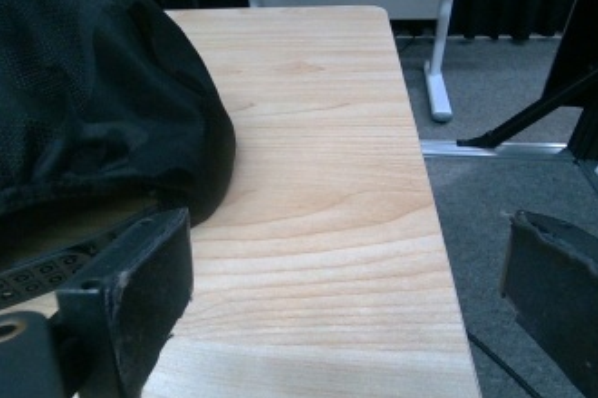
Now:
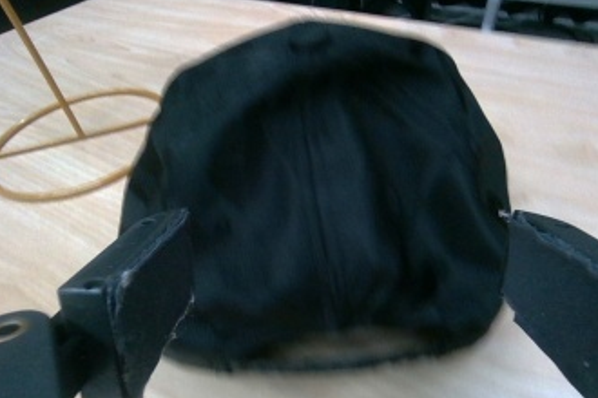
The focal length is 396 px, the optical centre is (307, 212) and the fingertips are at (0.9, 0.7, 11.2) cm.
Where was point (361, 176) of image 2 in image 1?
out of view
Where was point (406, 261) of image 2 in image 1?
[76, 121]
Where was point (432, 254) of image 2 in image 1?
[112, 112]
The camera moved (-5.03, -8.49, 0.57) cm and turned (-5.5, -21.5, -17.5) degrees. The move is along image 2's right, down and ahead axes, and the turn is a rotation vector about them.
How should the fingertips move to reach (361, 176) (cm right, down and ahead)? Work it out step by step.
Match in image 1: out of view, so can't triangulate
Depth by eye ~ 15.6 cm
Right of the camera = (x - centre x) * depth / focal length = (361 - 307) * 15.6 / 396 = 2.1 cm
Down from the camera = (y - centre y) * depth / focal length = (176 - 212) * 15.6 / 396 = -1.4 cm
Offset = (right, down, depth) - fingertips = (2.1, -1.4, 15.6) - (0.9, 0.7, 11.2) = (1.2, -2.1, 4.4) cm
Between the fingers? no
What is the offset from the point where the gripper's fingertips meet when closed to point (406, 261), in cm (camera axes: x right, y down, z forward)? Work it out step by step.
Match in image 1: (76, 121)
Lens distortion: small
Corrected for the turn = (76, 121) rotated by (5.5, 21.5, 17.5) degrees = (279, 54)
Disparity in y = 54 - 261 = -207 px
Pixels from centre = 54 - 212 = -158 px
Depth = (focal length * move down - pixels from centre * move ahead) / disparity = (396 * (-8.49) - (-158) * 0.57) / (-207) = (-3362.04 - (-90.06)) / (-207) = -3271.98 / (-207) = 15.8 cm
Right of the camera = (x - centre x) * depth / focal length = (406 - 307) * 15.8 / 396 = 4.0 cm
Down from the camera = (y - centre y) * depth / focal length = (261 - 212) * 15.8 / 396 = 2.0 cm
Offset = (right, down, depth) - fingertips = (4.0, 2.0, 15.8) - (0.9, 0.7, 11.2) = (3.1, 1.3, 4.6) cm
Between the fingers? no
